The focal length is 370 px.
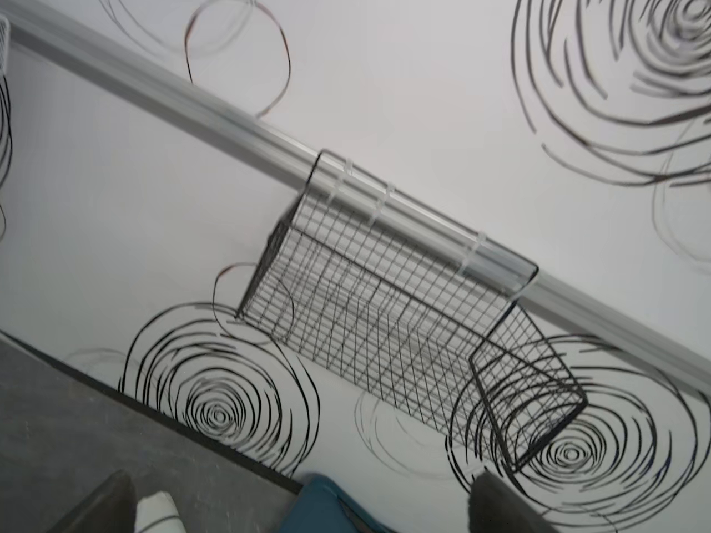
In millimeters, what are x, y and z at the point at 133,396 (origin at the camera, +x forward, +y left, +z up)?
(542, 353, -193)

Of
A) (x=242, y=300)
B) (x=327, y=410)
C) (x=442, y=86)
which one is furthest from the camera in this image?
(x=327, y=410)

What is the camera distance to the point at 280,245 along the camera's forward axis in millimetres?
462

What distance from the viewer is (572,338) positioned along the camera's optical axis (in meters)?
0.50

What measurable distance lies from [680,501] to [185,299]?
726 mm

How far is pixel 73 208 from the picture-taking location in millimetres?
465

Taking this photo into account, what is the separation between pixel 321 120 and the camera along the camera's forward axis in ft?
1.36

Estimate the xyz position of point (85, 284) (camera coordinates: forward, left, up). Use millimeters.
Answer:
(497, 399, -25)

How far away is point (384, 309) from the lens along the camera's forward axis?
50.0cm

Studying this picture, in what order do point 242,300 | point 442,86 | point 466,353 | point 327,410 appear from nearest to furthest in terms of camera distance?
point 442,86 → point 242,300 → point 466,353 → point 327,410

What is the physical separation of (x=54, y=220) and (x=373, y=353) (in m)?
0.48

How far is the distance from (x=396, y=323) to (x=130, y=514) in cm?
44.0

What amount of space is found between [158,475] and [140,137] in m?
0.41

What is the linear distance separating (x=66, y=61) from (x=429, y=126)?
434 millimetres

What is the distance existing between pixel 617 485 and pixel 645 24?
1.739 feet

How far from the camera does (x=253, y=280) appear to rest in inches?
16.56

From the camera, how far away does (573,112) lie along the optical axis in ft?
1.33

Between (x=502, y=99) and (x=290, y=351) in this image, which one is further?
(x=290, y=351)

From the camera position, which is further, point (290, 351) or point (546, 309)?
point (290, 351)

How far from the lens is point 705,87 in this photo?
0.40 metres

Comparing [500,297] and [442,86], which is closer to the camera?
[442,86]

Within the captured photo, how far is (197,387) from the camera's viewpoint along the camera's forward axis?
544 millimetres

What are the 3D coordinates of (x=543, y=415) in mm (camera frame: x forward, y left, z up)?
(532, -243, -185)
